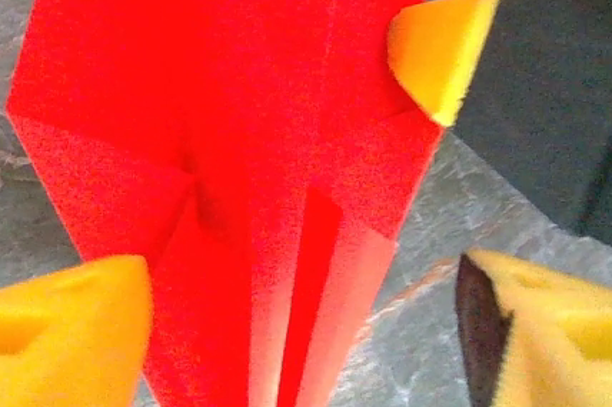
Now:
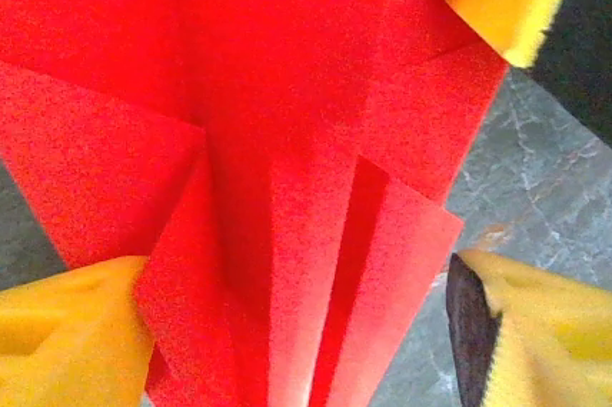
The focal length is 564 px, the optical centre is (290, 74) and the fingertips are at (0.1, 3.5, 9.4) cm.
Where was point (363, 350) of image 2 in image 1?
[327, 357]
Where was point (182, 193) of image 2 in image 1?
[177, 224]
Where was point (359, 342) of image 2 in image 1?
[320, 348]
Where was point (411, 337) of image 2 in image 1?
[370, 354]
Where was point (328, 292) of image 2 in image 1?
[289, 299]
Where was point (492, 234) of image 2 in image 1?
[441, 267]
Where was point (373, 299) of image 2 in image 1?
[331, 311]
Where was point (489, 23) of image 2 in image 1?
[423, 92]
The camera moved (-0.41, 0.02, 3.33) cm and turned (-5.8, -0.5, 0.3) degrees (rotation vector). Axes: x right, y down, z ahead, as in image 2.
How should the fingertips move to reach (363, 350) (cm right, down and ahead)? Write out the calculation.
In image 1: (327, 357)
Lens distortion: small
Corrected for the turn = (327, 357) rotated by (5.8, 0.5, -0.3) degrees = (332, 289)
Parallax in y = 289 - 350 = -61 px
Pixels from centre = 289 - 74 = 215 px
Depth = (focal length * move down - pixels from centre * move ahead) / parallax = (564 * 0.02 - 215 * 3.33) / (-61) = (11.28 - 715.95) / (-61) = -704.67 / (-61) = 11.6 cm
Right of the camera = (x - centre x) * depth / focal length = (363 - 290) * 11.6 / 564 = 1.5 cm
Down from the camera = (y - centre y) * depth / focal length = (350 - 74) * 11.6 / 564 = 5.7 cm
From the fingertips = (right, down, depth) - fingertips = (1.5, 5.7, 11.6) - (0.1, 3.5, 9.4) = (1.4, 2.2, 2.2) cm
If I closed now, would that point be between the fingertips? no
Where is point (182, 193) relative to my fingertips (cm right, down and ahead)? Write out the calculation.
In image 1: (177, 224)
Lens distortion: small
Corrected for the turn = (177, 224) rotated by (5.8, 0.5, -0.3) degrees = (185, 165)
Parallax in y = 165 - 193 = -28 px
Pixels from centre = 165 - 74 = 91 px
Depth = (focal length * move down - pixels from centre * move ahead) / parallax = (564 * 0.02 - 91 * 3.33) / (-28) = (11.28 - 303.03) / (-28) = -291.75 / (-28) = 10.4 cm
Right of the camera = (x - centre x) * depth / focal length = (182 - 290) * 10.4 / 564 = -2.0 cm
Down from the camera = (y - centre y) * depth / focal length = (193 - 74) * 10.4 / 564 = 2.2 cm
From the fingertips = (right, down, depth) - fingertips = (-2.0, 2.2, 10.4) - (0.1, 3.5, 9.4) = (-2.1, -1.3, 1.0) cm
If I closed now, would that point be between the fingertips? maybe
